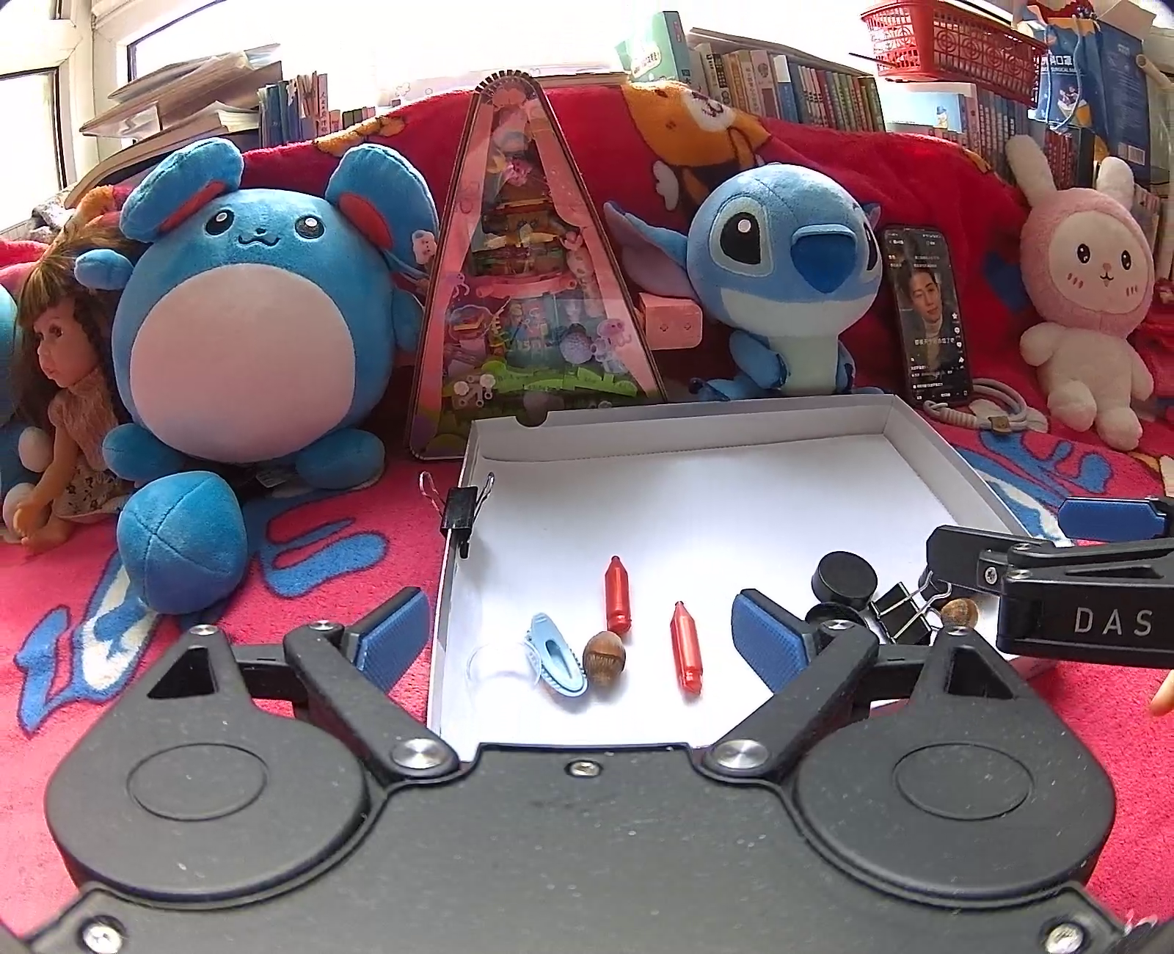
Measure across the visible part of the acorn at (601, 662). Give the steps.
True span ≈ 2.2 cm
Endpoints: (593, 683), (614, 633)
Span in pixels = sqrt((614 - 593)^2 + (683 - 633)^2) = 54 px
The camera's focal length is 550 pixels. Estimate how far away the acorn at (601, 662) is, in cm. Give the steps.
Depth = focal length * true span / span in pixels = 550 * 2.2 / 54 = 22.4 cm
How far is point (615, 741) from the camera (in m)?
0.19
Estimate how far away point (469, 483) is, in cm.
30.2
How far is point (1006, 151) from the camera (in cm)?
37.7
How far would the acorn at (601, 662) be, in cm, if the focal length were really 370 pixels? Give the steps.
Depth = focal length * true span / span in pixels = 370 * 2.2 / 54 = 15.1 cm
